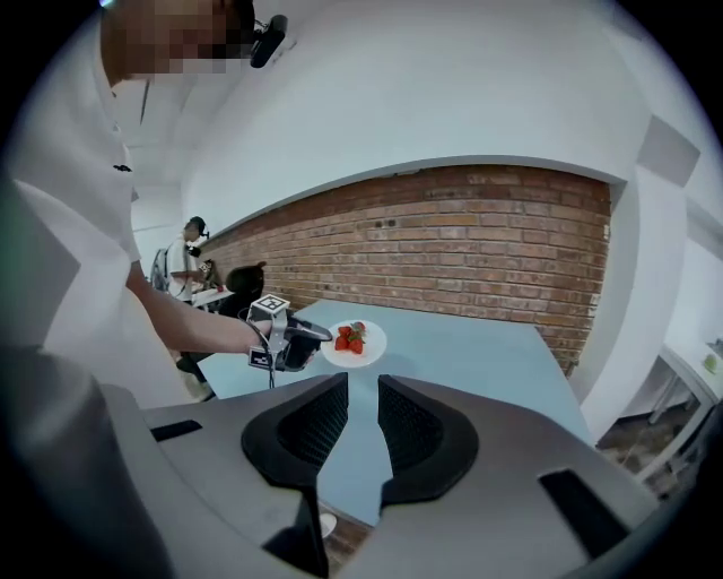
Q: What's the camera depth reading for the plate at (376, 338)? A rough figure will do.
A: About 405 millimetres.
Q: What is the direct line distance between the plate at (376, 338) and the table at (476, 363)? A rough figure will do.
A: Somewhere around 338 millimetres.
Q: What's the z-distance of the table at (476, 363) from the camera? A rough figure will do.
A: Somewhere near 453 millimetres.
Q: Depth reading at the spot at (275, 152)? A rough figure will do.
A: Its depth is about 827 millimetres.
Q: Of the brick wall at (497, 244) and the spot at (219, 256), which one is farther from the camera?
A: It's the spot at (219, 256).
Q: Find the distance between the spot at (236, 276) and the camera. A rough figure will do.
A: 797 millimetres or so.
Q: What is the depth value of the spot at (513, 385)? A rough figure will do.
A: Approximately 344 millimetres.
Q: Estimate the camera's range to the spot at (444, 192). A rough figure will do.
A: I'd estimate 640 millimetres.
